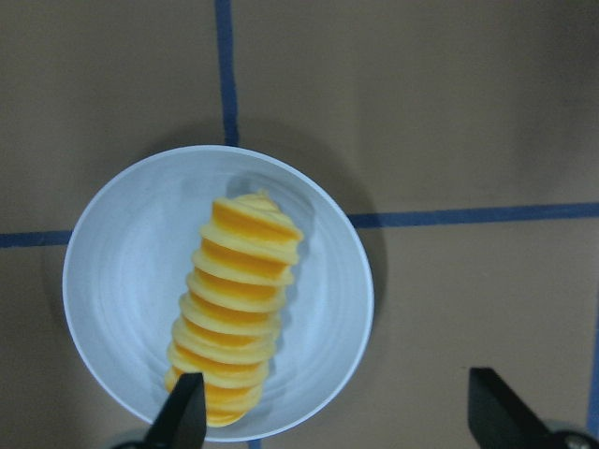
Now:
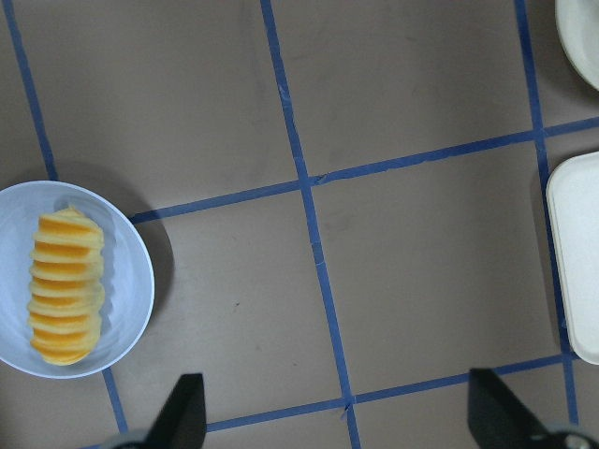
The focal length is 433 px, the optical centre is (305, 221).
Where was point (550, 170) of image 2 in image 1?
out of view
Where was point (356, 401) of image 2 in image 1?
out of view
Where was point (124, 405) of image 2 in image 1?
out of view
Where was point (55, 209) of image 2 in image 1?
[231, 190]
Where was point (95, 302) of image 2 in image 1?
[270, 343]
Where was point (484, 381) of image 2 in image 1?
on the gripper
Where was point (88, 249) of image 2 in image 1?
[283, 265]
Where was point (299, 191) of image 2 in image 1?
out of view
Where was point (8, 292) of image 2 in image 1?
[134, 299]
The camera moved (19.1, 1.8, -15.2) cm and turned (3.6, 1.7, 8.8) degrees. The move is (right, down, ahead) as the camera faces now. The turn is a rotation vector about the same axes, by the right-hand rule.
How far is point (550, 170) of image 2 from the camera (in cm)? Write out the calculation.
Same point in image 1: out of view, so can't triangulate
Depth by eye ≈ 43.4 cm
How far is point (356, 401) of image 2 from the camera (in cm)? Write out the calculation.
Same point in image 1: out of view, so can't triangulate
Depth by eye ≈ 46.6 cm
